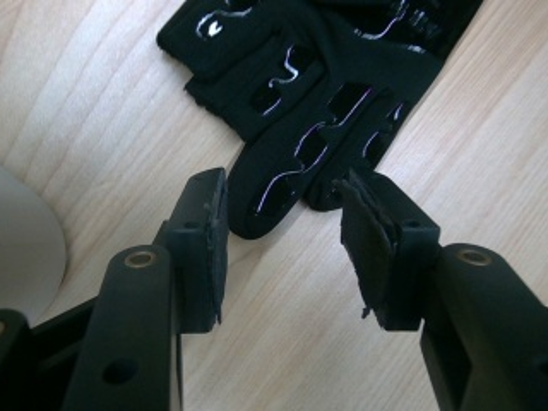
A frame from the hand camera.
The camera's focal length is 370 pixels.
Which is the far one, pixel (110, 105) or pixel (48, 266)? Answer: Probably pixel (110, 105).
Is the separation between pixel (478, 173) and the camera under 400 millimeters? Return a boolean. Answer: true
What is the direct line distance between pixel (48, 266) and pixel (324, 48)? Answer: Around 127 millimeters.
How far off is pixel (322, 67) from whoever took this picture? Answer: Around 146 millimeters.
